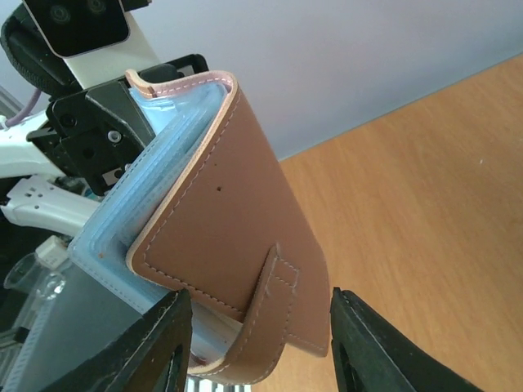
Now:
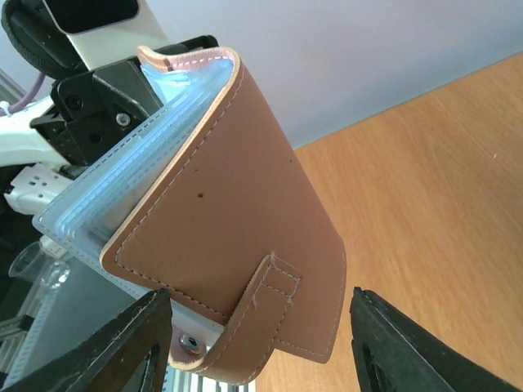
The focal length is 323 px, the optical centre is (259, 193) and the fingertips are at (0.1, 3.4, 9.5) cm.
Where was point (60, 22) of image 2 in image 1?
[54, 45]
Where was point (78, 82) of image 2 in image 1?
[72, 101]
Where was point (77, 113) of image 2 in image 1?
[71, 130]
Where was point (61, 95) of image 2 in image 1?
[56, 114]
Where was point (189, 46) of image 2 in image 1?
[177, 66]
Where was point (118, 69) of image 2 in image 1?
[109, 89]
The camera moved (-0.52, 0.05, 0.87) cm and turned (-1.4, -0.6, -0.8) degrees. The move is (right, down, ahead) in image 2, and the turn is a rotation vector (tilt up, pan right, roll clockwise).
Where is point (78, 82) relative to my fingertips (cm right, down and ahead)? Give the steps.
Same point in image 1: (72, 101)
Lens distortion: small
Without the rotation = (72, 101) rotated by (1.4, 0.6, 0.8) degrees = (76, 90)
Disparity in y = 90 - 82 = 8 px, too small to triangulate
Depth ≈ 16.6 cm
Right of the camera = (x - centre x) * depth / focal length = (78 - 259) * 16.6 / 323 = -9.3 cm
Down from the camera = (y - centre y) * depth / focal length = (82 - 193) * 16.6 / 323 = -5.7 cm
Offset = (right, down, depth) - fingertips = (-9.3, -5.7, 16.6) - (0.1, 3.4, 9.5) = (-9.4, -9.1, 7.1) cm
Between the fingers? no
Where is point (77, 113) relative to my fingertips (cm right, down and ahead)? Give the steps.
Same point in image 1: (71, 130)
Lens distortion: small
Without the rotation = (71, 130) rotated by (1.4, 0.6, 0.8) degrees = (75, 120)
Disparity in y = 120 - 113 = 7 px, too small to triangulate
Depth ≈ 17.2 cm
Right of the camera ≈ -9.8 cm
Down from the camera ≈ -4.4 cm
Offset = (right, down, depth) - fingertips = (-9.8, -4.4, 17.2) - (0.1, 3.4, 9.5) = (-9.9, -7.8, 7.7) cm
Between the fingers? no
